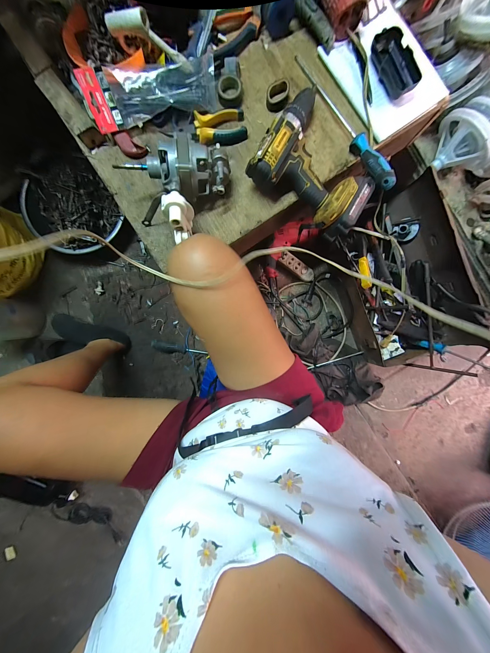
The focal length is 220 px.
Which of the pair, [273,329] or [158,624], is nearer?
[158,624]

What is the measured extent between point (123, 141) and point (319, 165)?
377mm

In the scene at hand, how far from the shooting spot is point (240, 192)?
436mm

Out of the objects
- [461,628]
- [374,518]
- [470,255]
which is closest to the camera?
[461,628]

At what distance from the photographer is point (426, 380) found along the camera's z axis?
773 millimetres

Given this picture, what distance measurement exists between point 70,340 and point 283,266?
0.739 metres

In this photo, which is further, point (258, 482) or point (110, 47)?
point (110, 47)

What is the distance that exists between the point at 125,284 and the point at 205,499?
727mm

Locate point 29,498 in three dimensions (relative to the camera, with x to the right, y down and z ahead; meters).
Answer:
(-0.638, 0.510, 0.656)

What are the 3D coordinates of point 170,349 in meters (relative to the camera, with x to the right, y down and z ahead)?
(-0.248, 0.076, 0.735)

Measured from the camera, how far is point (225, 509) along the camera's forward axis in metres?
0.188

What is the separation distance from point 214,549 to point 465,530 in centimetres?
101.1

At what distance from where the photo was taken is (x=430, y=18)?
514 millimetres

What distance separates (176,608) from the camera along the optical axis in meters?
0.141

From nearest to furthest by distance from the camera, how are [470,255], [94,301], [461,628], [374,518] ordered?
[461,628], [374,518], [470,255], [94,301]

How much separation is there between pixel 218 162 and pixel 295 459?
0.452 m

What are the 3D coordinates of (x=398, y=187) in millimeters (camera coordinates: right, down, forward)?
(421, -383, 608)

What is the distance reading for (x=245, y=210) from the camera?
1.435 feet

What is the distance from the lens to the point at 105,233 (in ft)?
2.245

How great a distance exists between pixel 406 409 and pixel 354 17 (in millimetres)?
991

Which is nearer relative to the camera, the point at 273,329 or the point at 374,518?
the point at 374,518

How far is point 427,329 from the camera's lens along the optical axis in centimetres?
62.6

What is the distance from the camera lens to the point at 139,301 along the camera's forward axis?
2.496 feet
